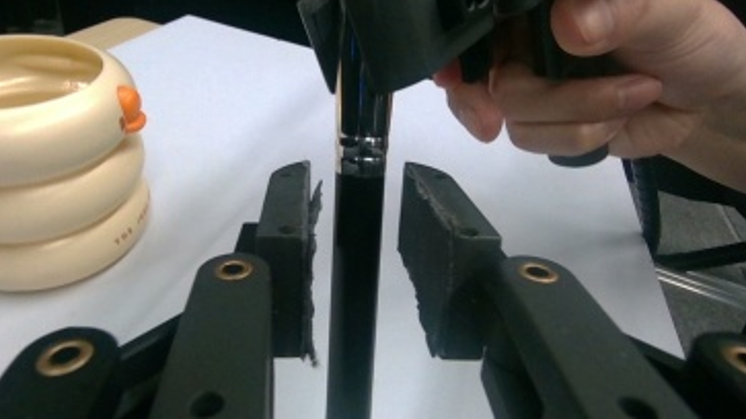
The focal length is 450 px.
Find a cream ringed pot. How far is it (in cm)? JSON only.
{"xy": [15, 118], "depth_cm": 17.1}
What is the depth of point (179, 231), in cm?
26.8
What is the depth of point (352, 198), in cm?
9.3
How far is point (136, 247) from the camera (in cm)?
25.4
